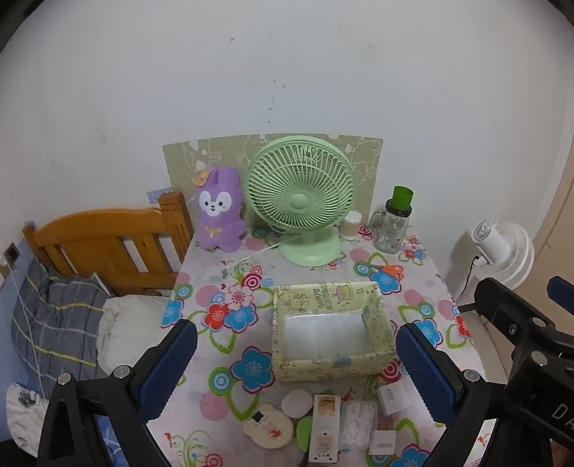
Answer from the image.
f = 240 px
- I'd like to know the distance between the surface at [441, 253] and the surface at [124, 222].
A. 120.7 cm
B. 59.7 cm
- A. 120.7 cm
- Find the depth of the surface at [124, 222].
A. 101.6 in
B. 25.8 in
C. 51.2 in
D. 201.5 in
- B. 25.8 in
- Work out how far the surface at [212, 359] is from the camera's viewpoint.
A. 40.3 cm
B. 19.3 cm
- A. 40.3 cm
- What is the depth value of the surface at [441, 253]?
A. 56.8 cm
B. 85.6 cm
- B. 85.6 cm
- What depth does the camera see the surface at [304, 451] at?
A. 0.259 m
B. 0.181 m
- A. 0.259 m
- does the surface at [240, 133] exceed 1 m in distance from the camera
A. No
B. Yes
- A. No
